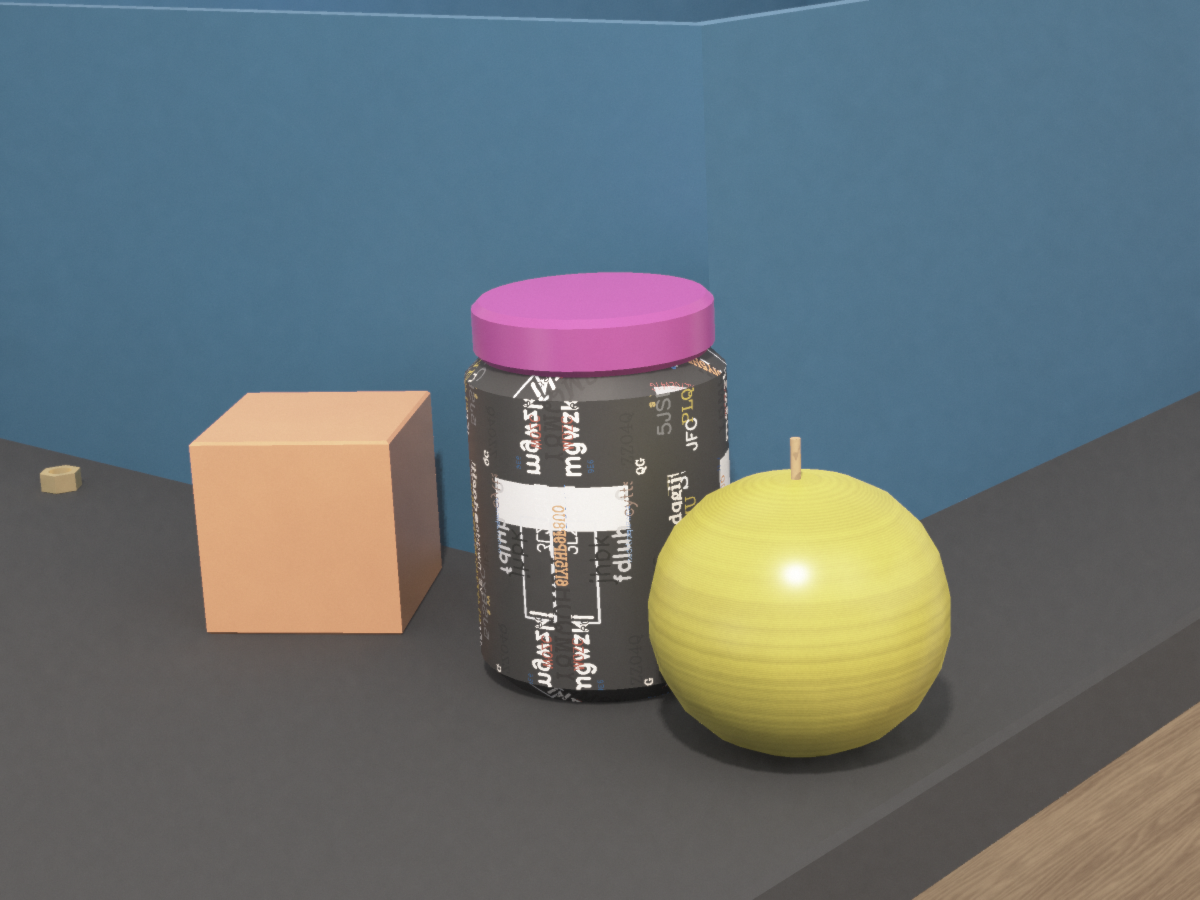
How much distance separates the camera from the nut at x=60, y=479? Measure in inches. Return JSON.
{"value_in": 31.6}
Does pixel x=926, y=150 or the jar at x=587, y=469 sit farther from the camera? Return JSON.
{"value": "pixel x=926, y=150"}
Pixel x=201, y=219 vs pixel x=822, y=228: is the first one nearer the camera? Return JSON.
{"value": false}
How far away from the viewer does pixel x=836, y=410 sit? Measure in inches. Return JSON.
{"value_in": 26.9}
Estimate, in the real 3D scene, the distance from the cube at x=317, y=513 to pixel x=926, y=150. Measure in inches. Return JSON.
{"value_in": 8.8}
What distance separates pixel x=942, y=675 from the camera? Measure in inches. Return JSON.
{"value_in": 23.5}
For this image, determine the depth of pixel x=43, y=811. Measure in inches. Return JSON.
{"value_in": 21.2}
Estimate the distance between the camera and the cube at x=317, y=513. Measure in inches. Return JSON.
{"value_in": 25.1}
